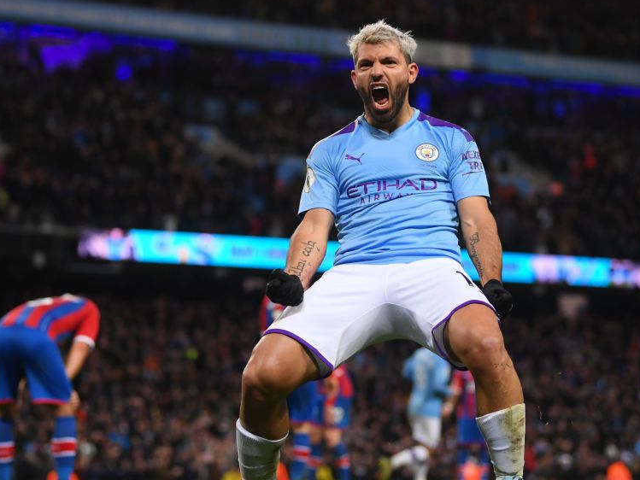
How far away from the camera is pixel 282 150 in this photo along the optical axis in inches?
1207

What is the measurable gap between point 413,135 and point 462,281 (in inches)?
36.7

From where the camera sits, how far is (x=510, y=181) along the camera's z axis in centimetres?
3366

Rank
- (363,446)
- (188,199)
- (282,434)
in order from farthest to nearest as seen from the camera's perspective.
(188,199) > (363,446) > (282,434)

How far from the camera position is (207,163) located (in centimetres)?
2927

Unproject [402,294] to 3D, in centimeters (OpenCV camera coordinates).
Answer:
(39, 26, 553)

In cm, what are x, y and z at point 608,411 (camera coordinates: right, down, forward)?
(672, 398, 2661)

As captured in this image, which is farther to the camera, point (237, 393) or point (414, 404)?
point (237, 393)

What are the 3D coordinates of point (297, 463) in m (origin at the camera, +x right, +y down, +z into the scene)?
(-0.26, 2.58, 13.31)

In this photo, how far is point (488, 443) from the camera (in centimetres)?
551

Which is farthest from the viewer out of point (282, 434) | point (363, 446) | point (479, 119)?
point (479, 119)

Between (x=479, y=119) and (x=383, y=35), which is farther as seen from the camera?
(x=479, y=119)

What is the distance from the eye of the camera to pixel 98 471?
20.1 meters

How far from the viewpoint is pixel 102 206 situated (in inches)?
1006

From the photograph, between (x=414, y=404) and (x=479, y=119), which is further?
(x=479, y=119)

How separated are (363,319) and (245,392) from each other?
67 centimetres

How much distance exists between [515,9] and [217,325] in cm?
1546

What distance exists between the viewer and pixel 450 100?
3668 centimetres

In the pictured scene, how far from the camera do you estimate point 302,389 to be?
12.6 metres

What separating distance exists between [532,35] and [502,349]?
31.7 m

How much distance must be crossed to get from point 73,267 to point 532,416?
1041 cm

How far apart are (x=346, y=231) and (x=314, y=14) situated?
27899 mm

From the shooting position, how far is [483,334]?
17.2ft
